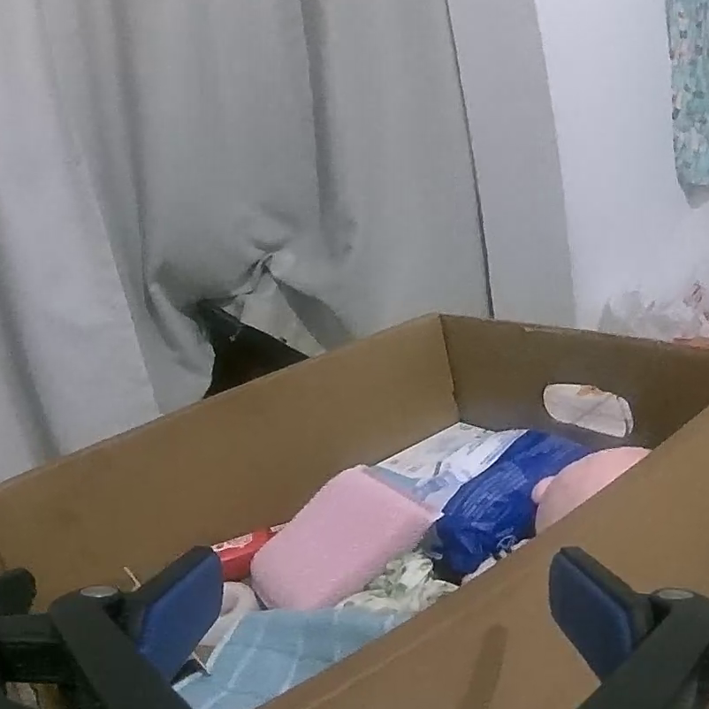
**Question:** Viewing this image upside down (turned, not mirrored), which side of the blue packet at pixel [490, 514] is the pink sponge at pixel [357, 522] on, right or left?
**Answer:** Right.

**Question:** Which piece, left or right, would the pink sponge land in if the picture were sliced top to bottom at a point between the pink sponge and the blue packet at pixel [490, 514]?
**Answer:** Left.

**Question:** To push the cardboard box at pixel [234, 462] off the farther of the photo's left and right edges, which side of it do I poke, right or left?
**Answer:** Left.

**Question:** To push the cardboard box at pixel [234, 462] off the farther of the photo's left and right edges, which side of it do I poke, left or right?
**Answer:** Left.

